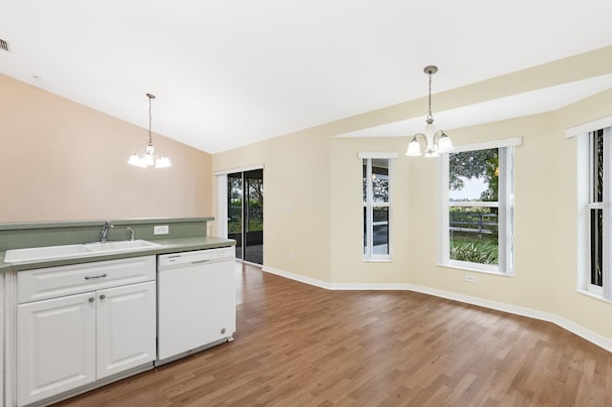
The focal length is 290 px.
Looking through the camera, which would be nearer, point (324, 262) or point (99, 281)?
point (99, 281)

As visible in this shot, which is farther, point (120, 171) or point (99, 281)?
point (120, 171)

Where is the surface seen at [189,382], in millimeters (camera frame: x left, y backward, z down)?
(830, -2103, 1272)

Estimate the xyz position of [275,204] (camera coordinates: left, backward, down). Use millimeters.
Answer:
(546, -5357, 8)

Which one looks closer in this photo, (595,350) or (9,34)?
(595,350)

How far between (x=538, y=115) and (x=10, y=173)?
7399mm

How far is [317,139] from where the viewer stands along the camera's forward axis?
458cm

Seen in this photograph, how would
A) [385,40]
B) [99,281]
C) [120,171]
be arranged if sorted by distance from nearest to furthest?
[99,281], [385,40], [120,171]

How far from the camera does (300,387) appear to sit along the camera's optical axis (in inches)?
80.6

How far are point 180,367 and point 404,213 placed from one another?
3338 mm

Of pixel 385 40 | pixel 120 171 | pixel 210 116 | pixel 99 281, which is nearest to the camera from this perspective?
pixel 99 281

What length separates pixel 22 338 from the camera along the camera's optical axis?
5.69ft

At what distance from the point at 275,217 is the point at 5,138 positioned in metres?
4.40

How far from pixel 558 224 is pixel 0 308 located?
15.2 feet

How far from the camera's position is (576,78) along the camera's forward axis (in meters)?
2.37

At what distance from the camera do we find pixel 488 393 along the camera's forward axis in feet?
6.47

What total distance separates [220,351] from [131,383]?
667 millimetres

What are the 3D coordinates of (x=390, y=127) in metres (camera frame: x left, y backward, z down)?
(-1.10, -3.80, -0.99)

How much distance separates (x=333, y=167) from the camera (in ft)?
14.4

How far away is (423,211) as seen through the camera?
4145 millimetres

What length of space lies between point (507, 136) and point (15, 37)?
5.87 m

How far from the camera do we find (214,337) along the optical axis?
8.38 feet

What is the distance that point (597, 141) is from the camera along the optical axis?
283 centimetres
